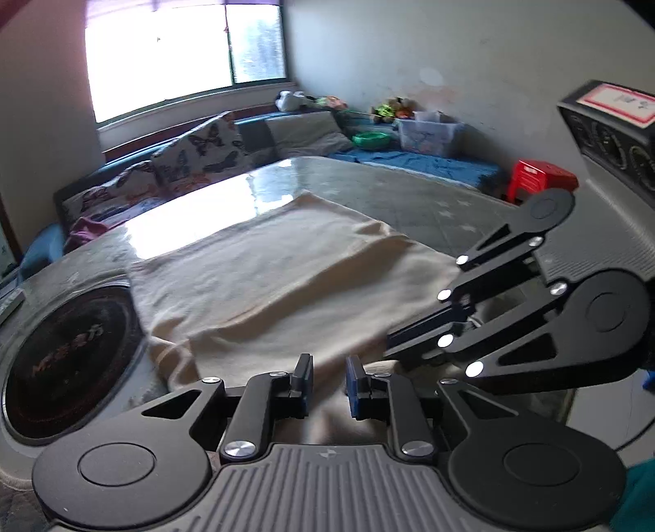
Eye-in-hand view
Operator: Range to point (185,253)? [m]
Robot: By my estimate, point (185,253) is 0.33 m from the camera.
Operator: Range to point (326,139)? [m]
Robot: By my estimate, point (326,139) is 2.05 m from the camera.
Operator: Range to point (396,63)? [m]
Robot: By my estimate, point (396,63) is 1.81 m from the camera.
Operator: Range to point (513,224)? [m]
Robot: By my estimate, point (513,224) is 0.17 m from the camera.
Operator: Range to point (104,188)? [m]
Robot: By my estimate, point (104,188) is 1.27 m from the camera.
